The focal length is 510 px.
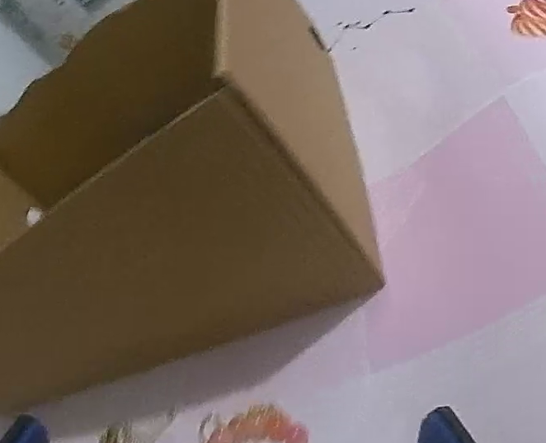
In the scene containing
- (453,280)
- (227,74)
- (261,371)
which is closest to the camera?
(227,74)

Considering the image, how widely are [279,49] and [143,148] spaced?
0.292ft

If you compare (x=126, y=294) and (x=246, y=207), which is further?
(x=126, y=294)

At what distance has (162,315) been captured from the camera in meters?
0.211

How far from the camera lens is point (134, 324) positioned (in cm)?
21.6

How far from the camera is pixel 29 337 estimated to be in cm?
22.1

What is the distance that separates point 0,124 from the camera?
14.77 inches

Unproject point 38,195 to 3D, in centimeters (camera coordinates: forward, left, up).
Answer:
(43.1, 21.4, 2.9)

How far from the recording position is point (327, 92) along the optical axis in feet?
0.844

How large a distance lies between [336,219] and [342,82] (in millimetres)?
158

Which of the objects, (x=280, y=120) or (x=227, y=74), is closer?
(x=227, y=74)

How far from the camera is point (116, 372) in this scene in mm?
255

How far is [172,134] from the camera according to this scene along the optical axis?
0.460 feet

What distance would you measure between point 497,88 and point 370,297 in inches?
4.49

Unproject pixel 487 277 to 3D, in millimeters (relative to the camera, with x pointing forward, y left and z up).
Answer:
(173, -79, -18)

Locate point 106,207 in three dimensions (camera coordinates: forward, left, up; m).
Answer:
(0.159, 0.054, 0.005)

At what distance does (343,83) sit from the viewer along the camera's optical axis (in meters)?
0.305

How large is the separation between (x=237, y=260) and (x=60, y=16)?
1.930 meters

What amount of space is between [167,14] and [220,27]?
0.192 m

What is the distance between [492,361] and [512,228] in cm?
5.1

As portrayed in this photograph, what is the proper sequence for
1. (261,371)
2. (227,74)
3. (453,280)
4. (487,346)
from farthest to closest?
(261,371)
(453,280)
(487,346)
(227,74)

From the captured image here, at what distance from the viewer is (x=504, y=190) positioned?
0.185 meters

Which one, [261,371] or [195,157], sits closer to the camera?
[195,157]
